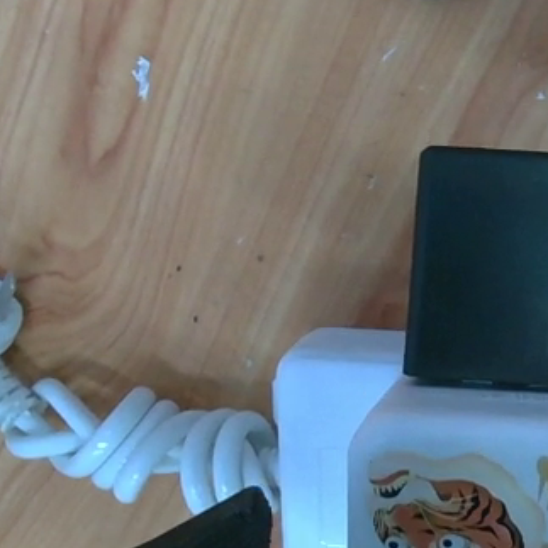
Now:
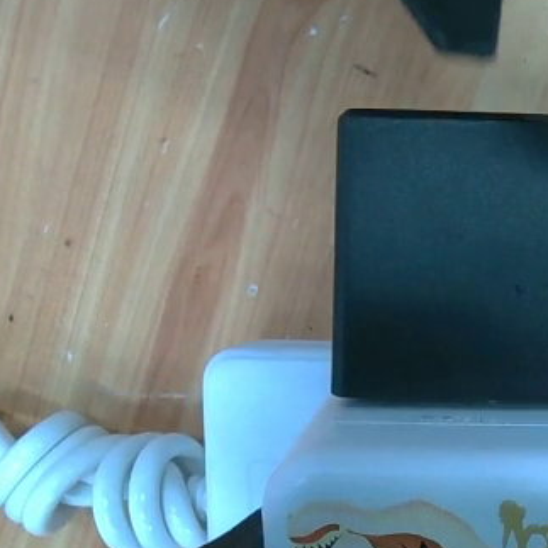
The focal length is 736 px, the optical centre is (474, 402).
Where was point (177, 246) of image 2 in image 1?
[369, 281]
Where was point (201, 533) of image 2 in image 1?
out of view
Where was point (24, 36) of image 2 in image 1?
[239, 41]
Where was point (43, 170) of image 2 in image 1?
[243, 183]
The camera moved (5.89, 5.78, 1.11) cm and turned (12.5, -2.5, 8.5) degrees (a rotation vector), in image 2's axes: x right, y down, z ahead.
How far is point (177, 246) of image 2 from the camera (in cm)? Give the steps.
In image 1: (369, 281)
Lens distortion: small
With the camera's turn undone = (369, 281) rotated by (-12.5, 2.5, -8.5) degrees = (398, 457)
Parallax in x = 398 - 177 = 221 px
Pixels from centre = 398 - 474 = -76 px
Depth = (focal length * move right - pixels from centre * move ahead) / parallax = (736 * 5.89 - (-76) * 1.11) / 221 = (4335.04 - (-84.36)) / 221 = 4419.4 / 221 = 20.0 cm
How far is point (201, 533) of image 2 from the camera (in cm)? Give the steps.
In image 1: out of view, so can't triangulate
Depth by eye ≈ 17.9 cm
